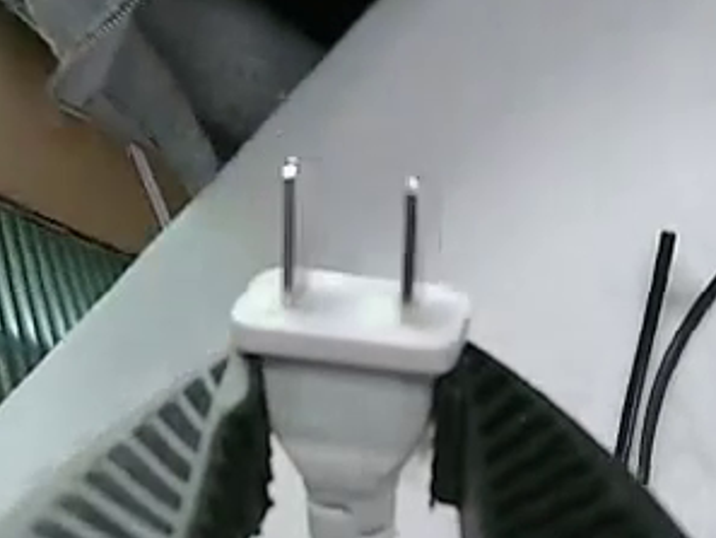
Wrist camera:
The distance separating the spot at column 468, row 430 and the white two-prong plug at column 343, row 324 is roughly 20mm.
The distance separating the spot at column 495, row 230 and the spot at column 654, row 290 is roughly 80mm.
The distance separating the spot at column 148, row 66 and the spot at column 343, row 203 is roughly 131mm.
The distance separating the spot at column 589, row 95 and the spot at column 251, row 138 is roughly 198mm.
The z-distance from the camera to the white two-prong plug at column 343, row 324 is 125mm.
